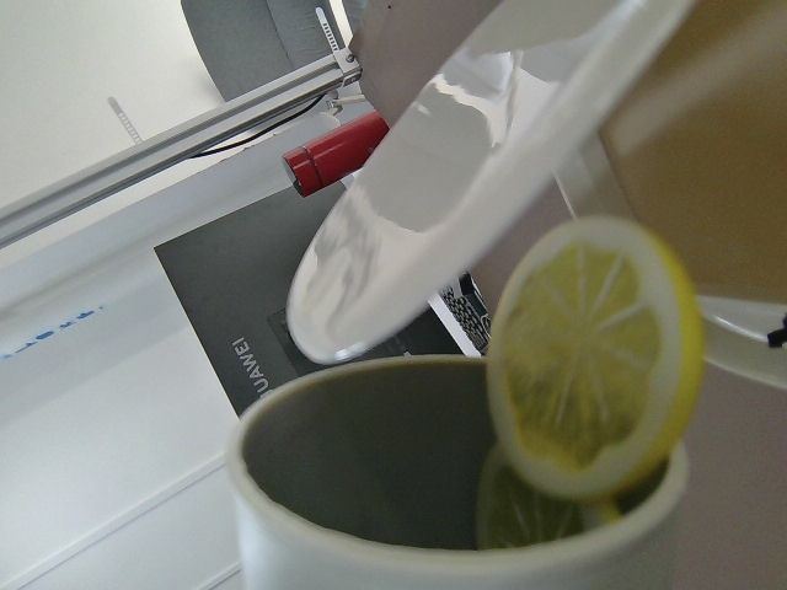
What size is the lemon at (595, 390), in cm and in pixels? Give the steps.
True span ≈ 5.8 cm
Opposite edges: (595, 216), (595, 498)
Span in the image = 498 - 216 = 282 px
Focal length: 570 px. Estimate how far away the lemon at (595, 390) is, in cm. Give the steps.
Distance = focal length · true span / span in the image = 570 · 5.8 / 282 = 11.7 cm
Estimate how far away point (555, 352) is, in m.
0.122
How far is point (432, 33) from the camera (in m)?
0.494
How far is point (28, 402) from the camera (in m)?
2.337
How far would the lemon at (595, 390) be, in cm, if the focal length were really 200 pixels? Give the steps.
Distance = focal length · true span / span in the image = 200 · 5.8 / 282 = 4.1 cm
